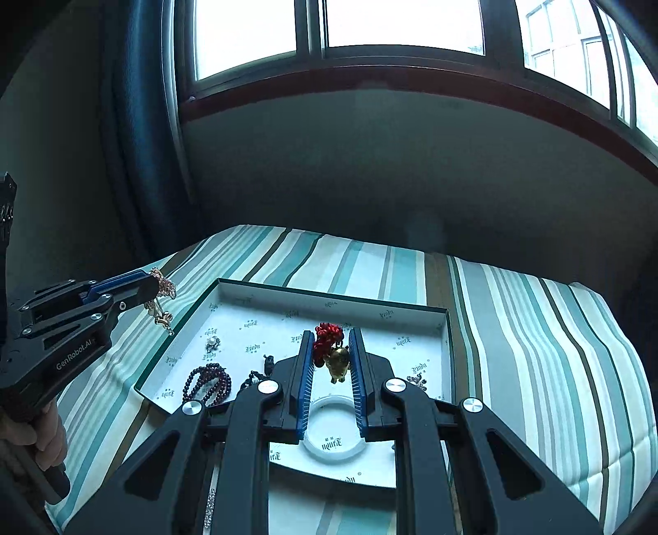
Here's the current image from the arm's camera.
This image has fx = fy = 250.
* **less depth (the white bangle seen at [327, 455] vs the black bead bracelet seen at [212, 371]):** The white bangle
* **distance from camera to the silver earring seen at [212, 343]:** 30.2 centimeters
